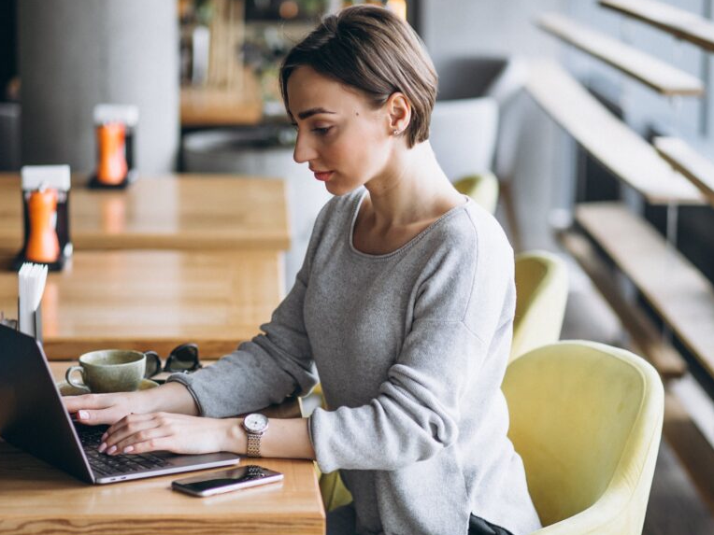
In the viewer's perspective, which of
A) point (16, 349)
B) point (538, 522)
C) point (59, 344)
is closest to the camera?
point (16, 349)

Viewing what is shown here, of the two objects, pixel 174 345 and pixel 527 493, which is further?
pixel 174 345

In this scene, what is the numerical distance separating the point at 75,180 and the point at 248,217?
82 centimetres

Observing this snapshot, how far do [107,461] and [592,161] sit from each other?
433 cm

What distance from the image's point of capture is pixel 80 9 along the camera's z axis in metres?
4.18

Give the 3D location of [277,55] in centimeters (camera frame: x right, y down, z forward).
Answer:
(-38, -102, 563)

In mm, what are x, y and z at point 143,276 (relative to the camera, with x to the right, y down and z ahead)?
(-508, 22, 2769)

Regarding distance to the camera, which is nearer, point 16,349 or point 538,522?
point 16,349

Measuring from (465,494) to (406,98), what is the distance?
1.98 ft

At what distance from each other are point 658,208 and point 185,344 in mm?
2828

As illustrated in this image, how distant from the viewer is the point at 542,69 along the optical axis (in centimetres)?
600

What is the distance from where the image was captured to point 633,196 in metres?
4.99

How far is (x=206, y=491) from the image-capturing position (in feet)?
5.12

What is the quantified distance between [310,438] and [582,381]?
0.55 metres

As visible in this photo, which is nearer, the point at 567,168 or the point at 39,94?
the point at 39,94

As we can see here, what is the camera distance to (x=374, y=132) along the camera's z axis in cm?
178

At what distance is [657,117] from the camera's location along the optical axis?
4997 millimetres

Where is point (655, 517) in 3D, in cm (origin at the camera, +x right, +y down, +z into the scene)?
(87, 73, 340)

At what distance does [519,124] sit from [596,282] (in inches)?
69.6

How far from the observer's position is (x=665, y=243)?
4233 mm

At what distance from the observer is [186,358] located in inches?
82.4

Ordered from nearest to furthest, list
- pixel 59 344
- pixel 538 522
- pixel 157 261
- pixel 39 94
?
pixel 538 522 < pixel 59 344 < pixel 157 261 < pixel 39 94

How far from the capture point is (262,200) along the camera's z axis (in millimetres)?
3618
